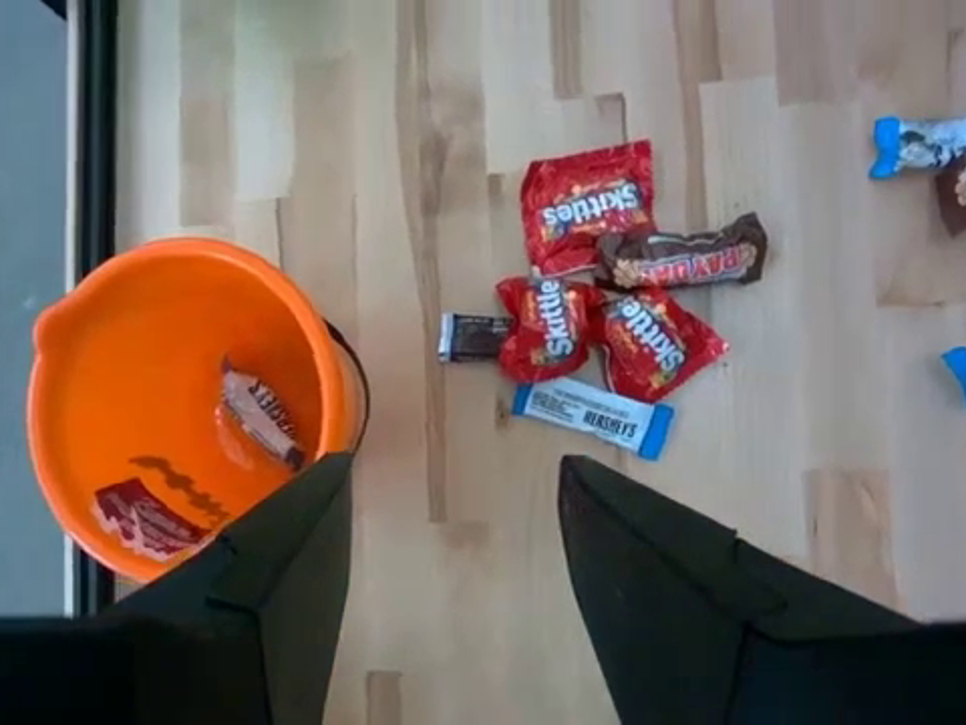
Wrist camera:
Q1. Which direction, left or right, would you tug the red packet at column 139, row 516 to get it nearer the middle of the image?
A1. right

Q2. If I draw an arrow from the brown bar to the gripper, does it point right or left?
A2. right

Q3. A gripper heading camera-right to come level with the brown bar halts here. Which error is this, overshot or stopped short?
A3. overshot

